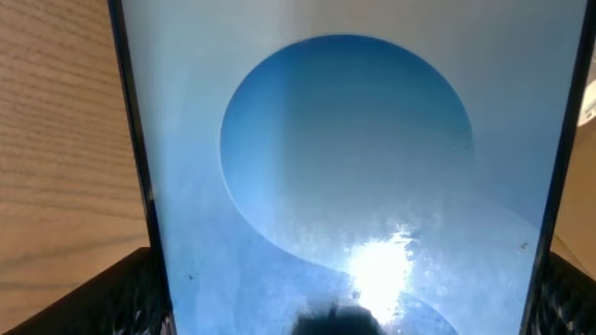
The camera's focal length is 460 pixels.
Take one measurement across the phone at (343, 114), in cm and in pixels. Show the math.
True size ~ 7.7 cm
Endpoints: (130, 114), (577, 114)
Size in the image = 577 - 130 = 447 px
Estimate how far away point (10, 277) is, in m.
0.230
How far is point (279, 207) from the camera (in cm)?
8.5
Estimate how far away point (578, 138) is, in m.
0.735
